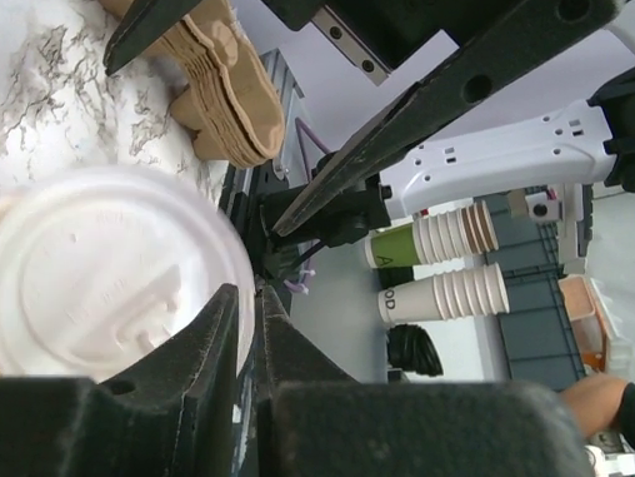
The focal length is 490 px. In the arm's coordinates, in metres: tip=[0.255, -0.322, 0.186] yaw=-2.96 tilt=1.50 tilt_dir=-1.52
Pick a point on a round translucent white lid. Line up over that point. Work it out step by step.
Round translucent white lid: pixel (109, 257)
Going straight down, the gripper lands at: (130, 325)
Offset right in the image ≈ -0.013 m
Offset up in the image ≈ 0.021 m
Image right, in the arm's axes = (cos(yaw), sin(yaw)) = (cos(-2.96), sin(-2.96)) = (-0.984, -0.181)
Image up, in the arm's axes = (-sin(yaw), cos(yaw)) = (0.181, -0.984)
Move = offset right · image right + offset up · image up = -0.013 · (-0.984, -0.181) + 0.021 · (0.181, -0.984) = (0.017, -0.018) m
Goal = tip + move = (0.255, -0.322) + (0.017, -0.018) = (0.272, -0.340) m
Distance to move = √(0.017² + (-0.018)²) = 0.025 m
Lined up before the move (within 0.02 m)? 0.025 ≥ 0.02, so no
